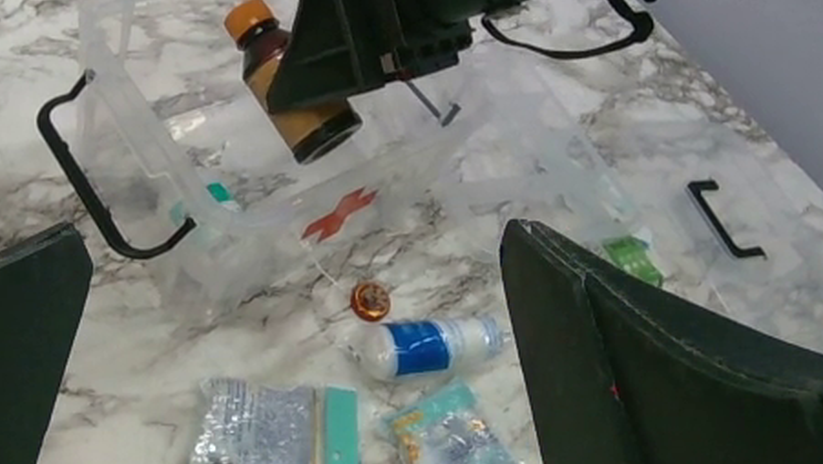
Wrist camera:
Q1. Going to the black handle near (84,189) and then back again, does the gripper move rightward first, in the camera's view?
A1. no

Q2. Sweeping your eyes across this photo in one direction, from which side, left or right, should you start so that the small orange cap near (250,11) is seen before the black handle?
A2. right

